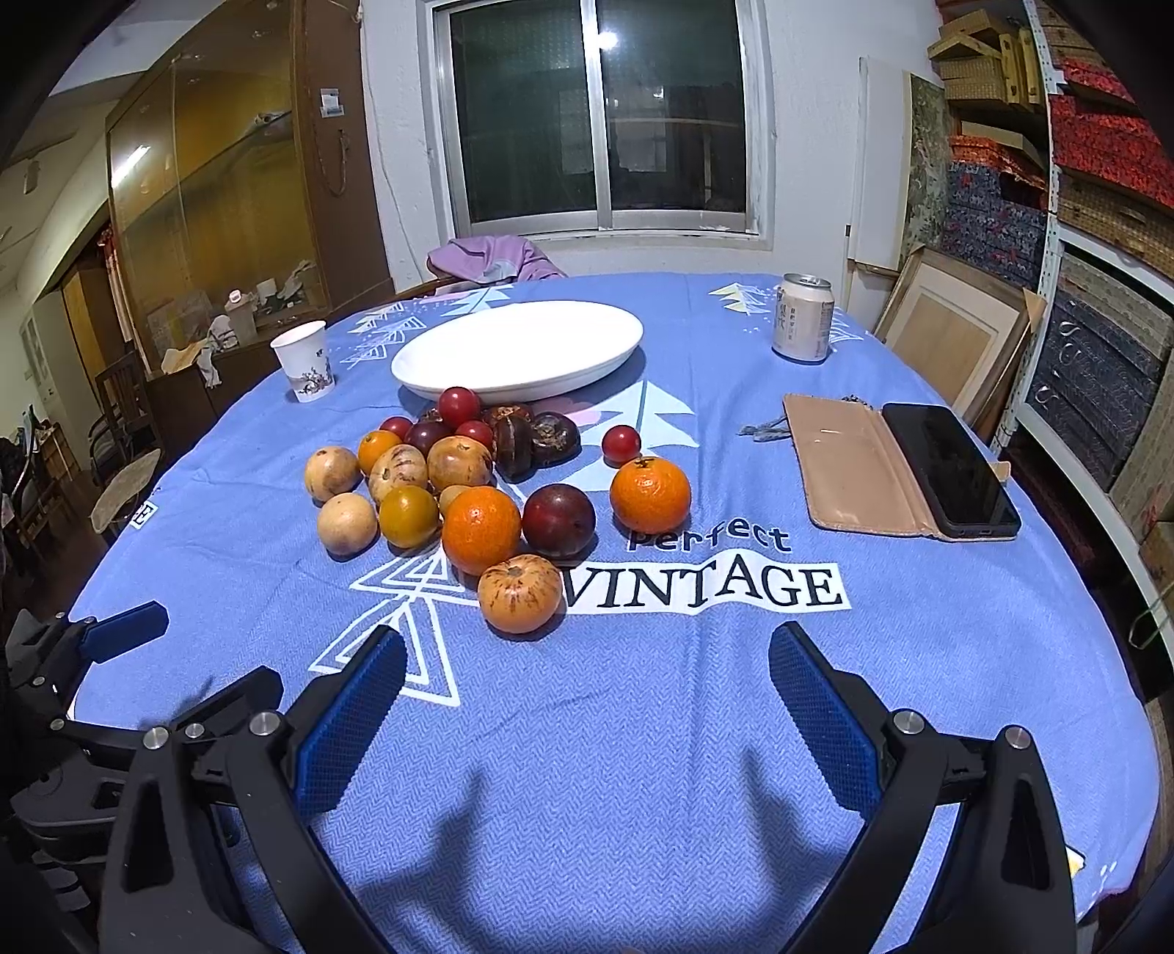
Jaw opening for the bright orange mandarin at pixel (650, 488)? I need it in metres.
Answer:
Roughly 0.04 metres.
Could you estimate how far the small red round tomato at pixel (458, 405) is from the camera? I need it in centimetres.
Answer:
About 32 centimetres.
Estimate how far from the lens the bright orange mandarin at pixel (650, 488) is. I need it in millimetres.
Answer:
241 millimetres, roughly.
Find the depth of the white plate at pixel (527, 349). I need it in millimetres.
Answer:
478 millimetres or so.
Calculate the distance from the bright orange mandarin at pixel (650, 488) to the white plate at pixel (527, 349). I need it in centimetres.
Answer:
Straight line: 30 centimetres.
